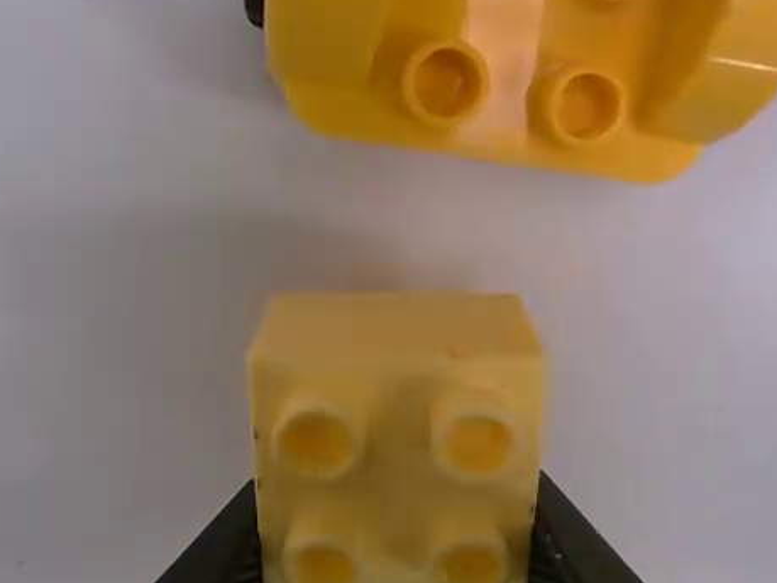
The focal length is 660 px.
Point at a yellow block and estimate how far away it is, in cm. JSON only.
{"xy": [396, 402], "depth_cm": 7.1}
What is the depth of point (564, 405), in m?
0.113
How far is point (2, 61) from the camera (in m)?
0.088
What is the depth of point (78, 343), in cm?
10.1
